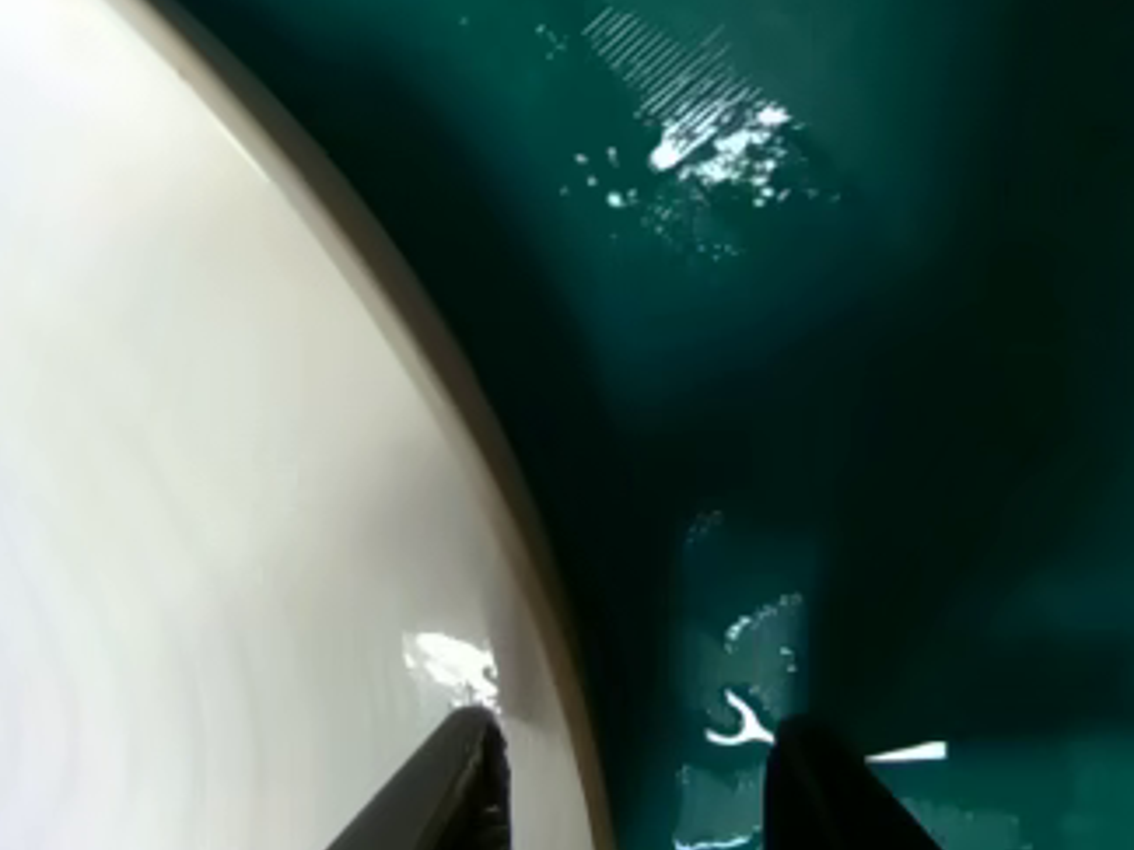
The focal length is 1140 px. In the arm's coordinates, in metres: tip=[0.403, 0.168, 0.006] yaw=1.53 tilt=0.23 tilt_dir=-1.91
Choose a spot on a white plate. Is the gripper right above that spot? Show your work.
White plate: pixel (29, 578)
Spot straight below the gripper: (647, 717)
Offset right in the image ~ -0.059 m
Offset up in the image ~ 0.009 m
Image right, in the arm's axes = (cos(yaw), sin(yaw)) = (cos(1.53), sin(1.53)) = (0.041, 0.999)
Image up, in the arm's axes = (-sin(yaw), cos(yaw)) = (-0.999, 0.041)
Move = offset right * image right + offset up * image up = -0.059 * (0.041, 0.999) + 0.009 * (-0.999, 0.041) = (-0.011, -0.059) m
Goal = tip + move = (0.403, 0.168) + (-0.011, -0.059) = (0.392, 0.109) m
Distance to move = sqrt((-0.011)**2 + (-0.059)**2) = 0.060 m
Lined up (within 0.02 m)? 0.060 >= 0.02, so no
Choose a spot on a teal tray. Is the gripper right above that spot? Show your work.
Teal tray: pixel (1041, 138)
Spot straight below the gripper: (647, 717)
Offset right in the image ~ 0.027 m
Offset up in the image ~ 0.052 m
Image right, in the arm's axes = (cos(yaw), sin(yaw)) = (cos(1.53), sin(1.53)) = (0.041, 0.999)
Image up, in the arm's axes = (-sin(yaw), cos(yaw)) = (-0.999, 0.041)
Move = offset right * image right + offset up * image up = 0.027 * (0.041, 0.999) + 0.052 * (-0.999, 0.041) = (-0.051, 0.029) m
Goal = tip + move = (0.403, 0.168) + (-0.051, 0.029) = (0.352, 0.197) m
Distance to move = sqrt((-0.051)**2 + 0.029**2) = 0.059 m
Lined up (within 0.02 m)? 0.059 >= 0.02, so no
